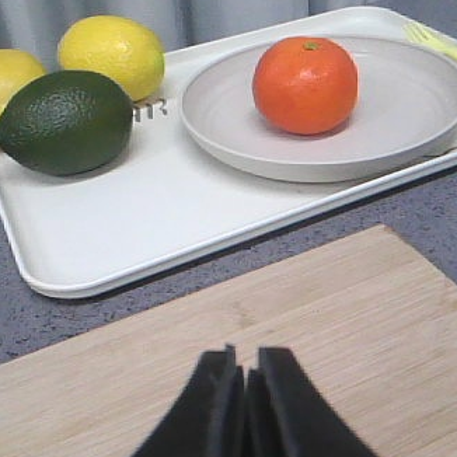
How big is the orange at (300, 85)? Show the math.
Real size: about 6.8 cm
Edge pixels: (253, 85), (356, 85)
Size in the image = 356 - 253 = 103 px
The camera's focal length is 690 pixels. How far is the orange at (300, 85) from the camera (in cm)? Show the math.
Depth = focal length * real size / size in the image = 690 * 6.8 / 103 = 45.6 cm
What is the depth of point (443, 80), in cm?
49.2
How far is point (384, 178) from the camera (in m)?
0.408
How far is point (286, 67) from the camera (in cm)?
44.3
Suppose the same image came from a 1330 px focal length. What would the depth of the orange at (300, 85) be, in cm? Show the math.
Depth = focal length * real size / size in the image = 1330 * 6.8 / 103 = 87.8 cm
